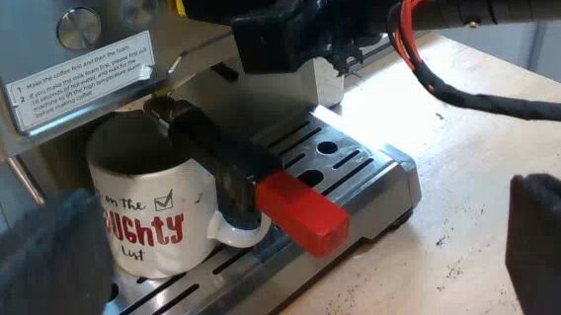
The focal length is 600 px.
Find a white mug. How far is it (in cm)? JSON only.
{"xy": [164, 221], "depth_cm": 38.9}
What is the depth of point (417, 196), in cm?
53.0
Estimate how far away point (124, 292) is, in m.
0.41
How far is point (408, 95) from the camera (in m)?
0.71
